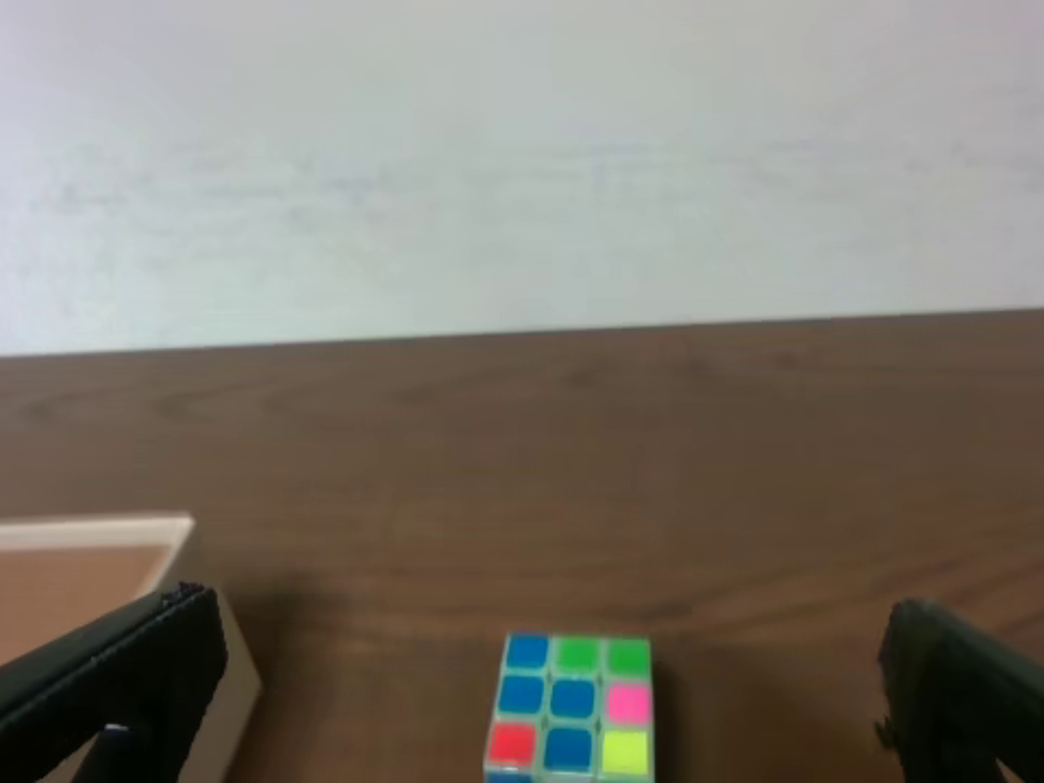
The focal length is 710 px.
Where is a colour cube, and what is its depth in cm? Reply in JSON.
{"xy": [575, 699], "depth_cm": 25.0}
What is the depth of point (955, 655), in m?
0.077
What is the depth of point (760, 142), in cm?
54.4
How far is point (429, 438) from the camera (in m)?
0.498
